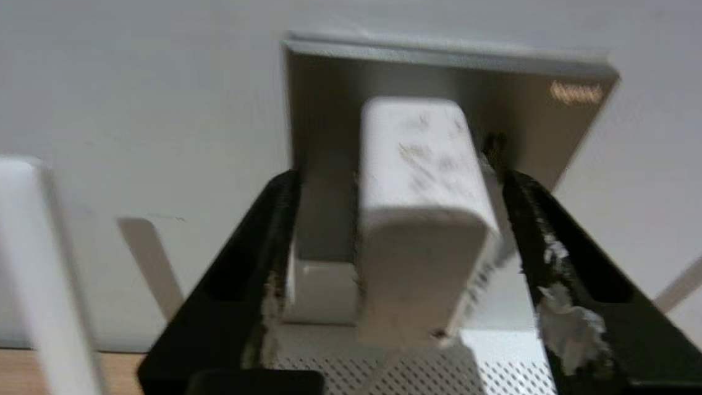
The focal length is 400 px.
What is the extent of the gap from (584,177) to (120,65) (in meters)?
0.15

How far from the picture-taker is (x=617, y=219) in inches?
6.03

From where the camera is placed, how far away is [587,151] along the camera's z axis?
13.0cm

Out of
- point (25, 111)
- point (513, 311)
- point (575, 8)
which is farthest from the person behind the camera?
point (513, 311)

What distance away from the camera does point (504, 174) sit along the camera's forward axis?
0.398ft

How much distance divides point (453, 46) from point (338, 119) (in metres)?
0.04

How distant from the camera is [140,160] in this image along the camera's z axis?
5.50 inches

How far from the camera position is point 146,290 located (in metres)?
0.20

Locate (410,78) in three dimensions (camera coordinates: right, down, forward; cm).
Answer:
(1.6, -3.1, 10.3)

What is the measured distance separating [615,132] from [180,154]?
0.14 meters

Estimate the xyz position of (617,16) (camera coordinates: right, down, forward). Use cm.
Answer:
(6.9, -4.7, 10.0)

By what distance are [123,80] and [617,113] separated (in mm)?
148

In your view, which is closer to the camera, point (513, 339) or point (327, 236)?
point (327, 236)

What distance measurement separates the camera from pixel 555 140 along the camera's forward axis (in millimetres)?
116

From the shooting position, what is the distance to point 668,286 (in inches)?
7.28

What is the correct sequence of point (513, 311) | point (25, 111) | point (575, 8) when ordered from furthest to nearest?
point (513, 311)
point (25, 111)
point (575, 8)

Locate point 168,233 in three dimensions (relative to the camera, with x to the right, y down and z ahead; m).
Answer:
(-0.074, 0.015, 0.167)

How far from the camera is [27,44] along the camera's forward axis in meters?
0.11

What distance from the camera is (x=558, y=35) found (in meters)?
0.10

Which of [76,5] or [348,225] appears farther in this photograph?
[348,225]

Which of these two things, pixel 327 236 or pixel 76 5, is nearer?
pixel 76 5

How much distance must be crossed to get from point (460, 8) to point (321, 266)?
0.380ft

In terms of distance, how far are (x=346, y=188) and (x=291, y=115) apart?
31 mm
